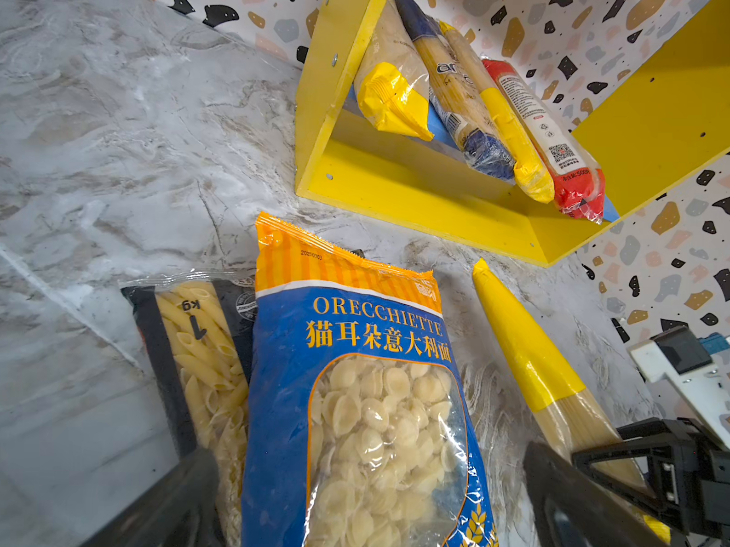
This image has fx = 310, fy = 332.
In the wrist camera, up or down from the end effector centerline, how far is the orecchiette bag at <364, 474> (inches)? -> Down by 3.3 inches.
Tell me the along-axis distance from the gripper's tips to the yellow spaghetti pack at <392, 87>. I need it in inches. -> About 9.3 inches.
Compute the depth of the orecchiette bag at <364, 474> in camera coordinates. I need it in inches. -> About 7.1 inches.
my fingertips and the red-orange spaghetti pack at <578, 179>: how far apart (inches)? -> About 16.0 inches.
